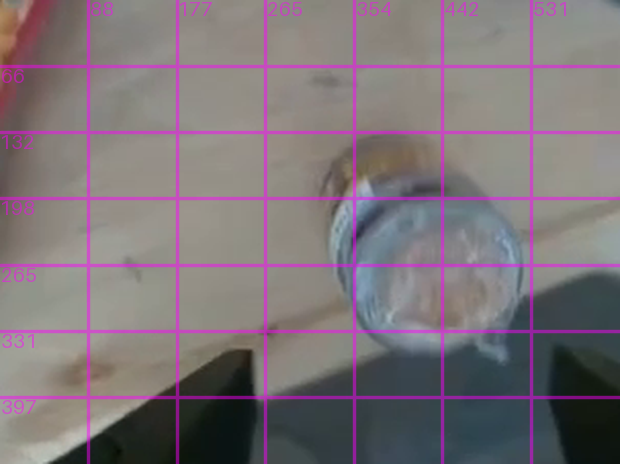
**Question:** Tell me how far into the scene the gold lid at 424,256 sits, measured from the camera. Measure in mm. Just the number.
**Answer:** 133

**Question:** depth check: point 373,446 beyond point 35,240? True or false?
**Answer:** true

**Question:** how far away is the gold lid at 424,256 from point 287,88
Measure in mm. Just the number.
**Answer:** 62

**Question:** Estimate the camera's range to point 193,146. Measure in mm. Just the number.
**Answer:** 171

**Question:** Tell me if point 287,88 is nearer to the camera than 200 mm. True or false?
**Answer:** true

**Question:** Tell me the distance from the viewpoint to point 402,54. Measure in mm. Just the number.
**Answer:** 168

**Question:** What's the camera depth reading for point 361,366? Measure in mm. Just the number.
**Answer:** 205

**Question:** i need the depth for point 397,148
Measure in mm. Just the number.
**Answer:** 178

